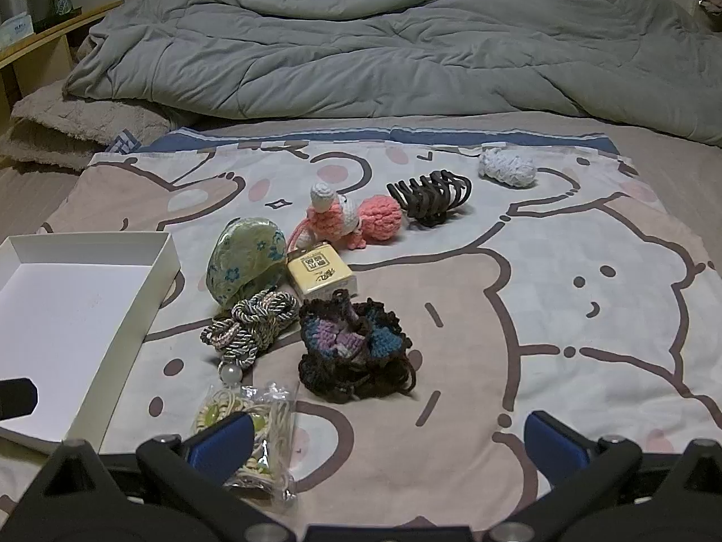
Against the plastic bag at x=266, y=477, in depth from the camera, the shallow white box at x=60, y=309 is farther.
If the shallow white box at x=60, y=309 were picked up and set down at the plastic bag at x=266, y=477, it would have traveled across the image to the right.
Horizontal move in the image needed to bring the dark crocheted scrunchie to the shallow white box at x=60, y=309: left.
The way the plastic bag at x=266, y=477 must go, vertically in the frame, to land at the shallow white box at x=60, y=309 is up.
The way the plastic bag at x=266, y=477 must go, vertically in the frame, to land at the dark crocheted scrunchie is up.
